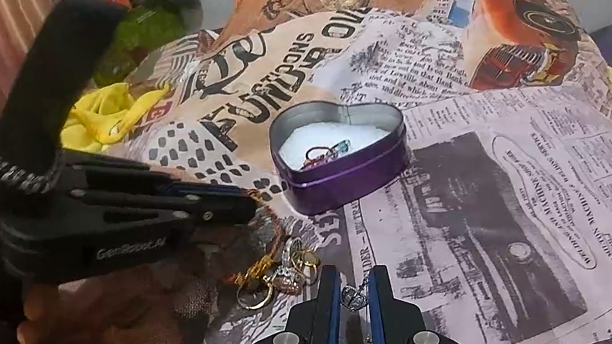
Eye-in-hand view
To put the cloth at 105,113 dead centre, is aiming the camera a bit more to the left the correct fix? Yes
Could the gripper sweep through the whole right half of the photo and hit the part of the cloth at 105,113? No
